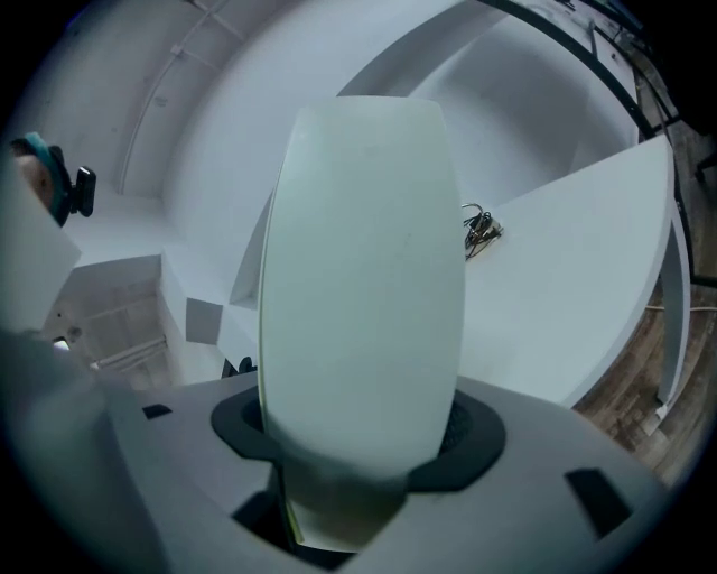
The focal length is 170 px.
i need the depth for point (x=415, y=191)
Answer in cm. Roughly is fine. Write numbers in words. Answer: Six centimetres
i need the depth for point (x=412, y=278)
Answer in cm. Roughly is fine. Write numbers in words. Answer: Six centimetres
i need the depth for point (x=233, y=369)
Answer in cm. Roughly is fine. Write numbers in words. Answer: One hundred twenty-four centimetres
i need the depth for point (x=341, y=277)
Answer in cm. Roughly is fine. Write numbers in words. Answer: Six centimetres
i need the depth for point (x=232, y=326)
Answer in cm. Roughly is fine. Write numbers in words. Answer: Eighty-two centimetres
